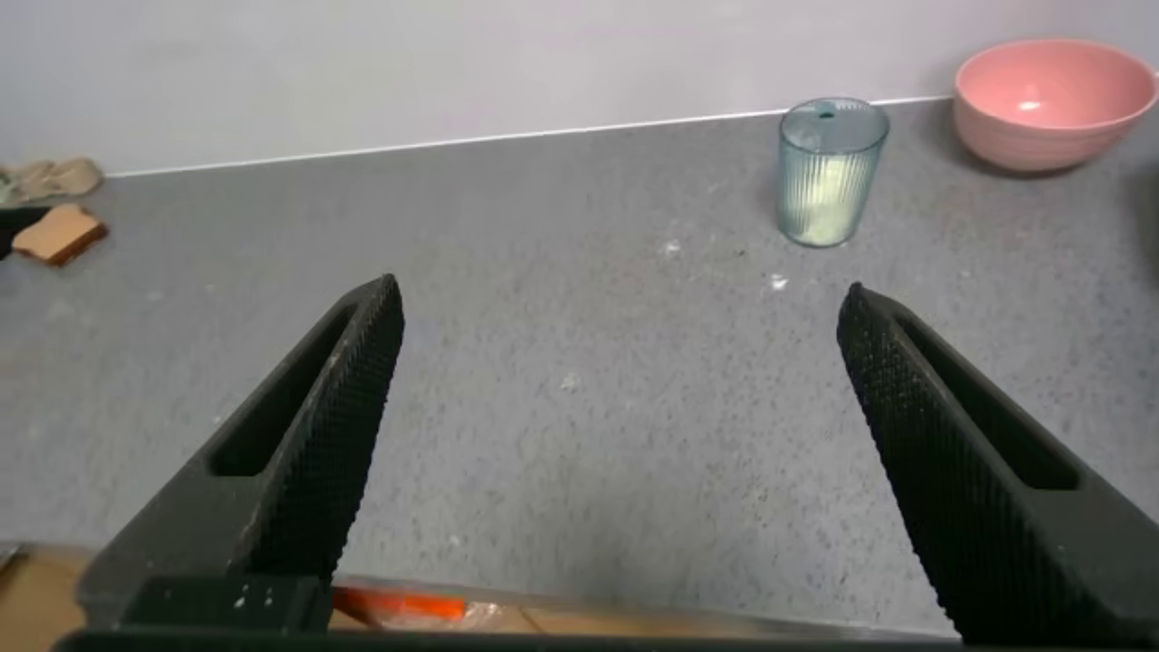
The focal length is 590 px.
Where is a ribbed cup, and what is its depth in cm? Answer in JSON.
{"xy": [835, 129], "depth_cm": 51.5}
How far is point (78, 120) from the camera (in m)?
0.883
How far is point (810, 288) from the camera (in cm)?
51.2
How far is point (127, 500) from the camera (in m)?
0.514
